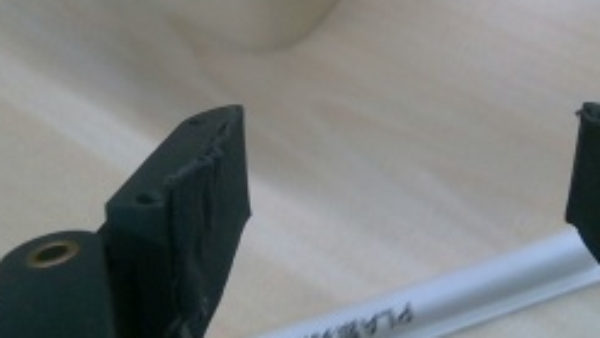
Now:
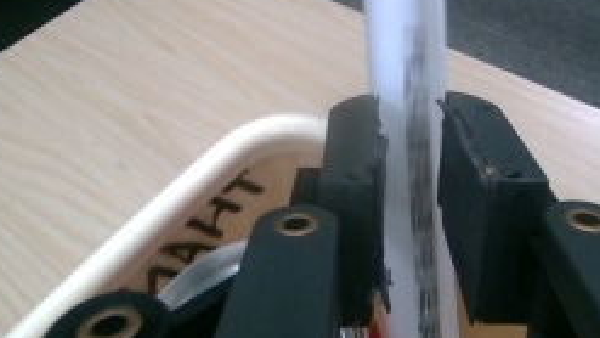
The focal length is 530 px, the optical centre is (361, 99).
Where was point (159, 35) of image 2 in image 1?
out of view
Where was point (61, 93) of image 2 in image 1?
out of view
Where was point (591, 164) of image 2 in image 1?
out of view
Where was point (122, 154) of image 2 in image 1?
out of view
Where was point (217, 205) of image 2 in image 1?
on the gripper
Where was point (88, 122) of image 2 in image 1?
out of view
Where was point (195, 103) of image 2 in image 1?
out of view
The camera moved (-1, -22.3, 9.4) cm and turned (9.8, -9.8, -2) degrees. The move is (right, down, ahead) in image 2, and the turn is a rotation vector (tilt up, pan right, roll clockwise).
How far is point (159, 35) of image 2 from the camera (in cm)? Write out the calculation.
Match in image 1: out of view, so can't triangulate
Depth by eye ≈ 43.1 cm
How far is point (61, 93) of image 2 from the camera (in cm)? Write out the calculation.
Match in image 1: out of view, so can't triangulate
Depth by eye ≈ 39.5 cm
